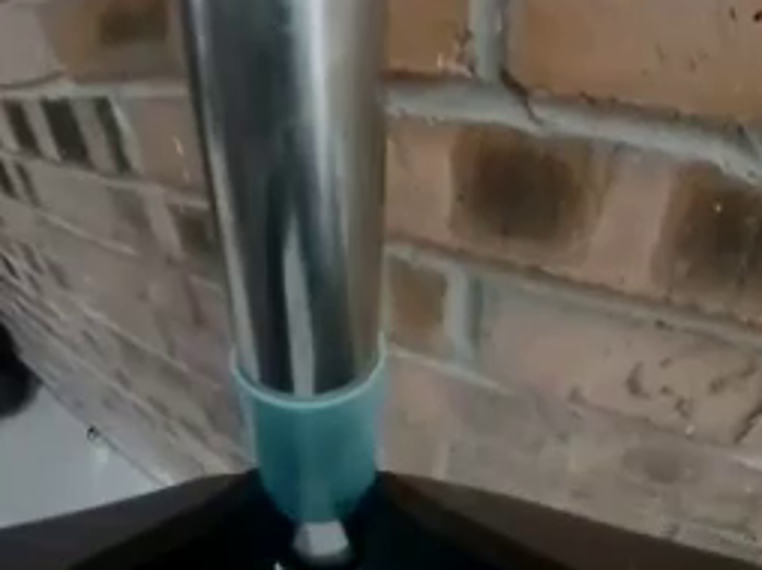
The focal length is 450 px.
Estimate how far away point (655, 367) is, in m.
0.139
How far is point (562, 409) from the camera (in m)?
0.175
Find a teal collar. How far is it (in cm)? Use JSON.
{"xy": [310, 439], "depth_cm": 8.2}
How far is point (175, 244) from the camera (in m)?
0.270
